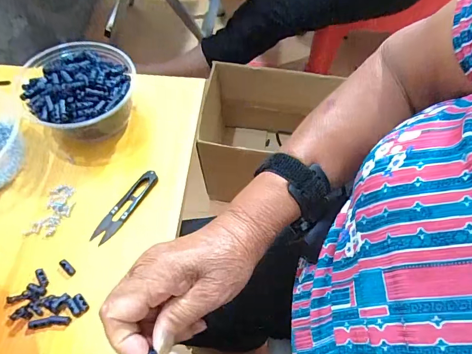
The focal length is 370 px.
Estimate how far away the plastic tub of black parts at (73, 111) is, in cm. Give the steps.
Opposite edges: (21, 89), (131, 89)
Real size: about 13.5 cm
Size in pixels = 131 - 21 = 110 px
Distance from the camera = focal length * real size / size in pixels = 370 * 13.5 / 110 = 45.4 cm
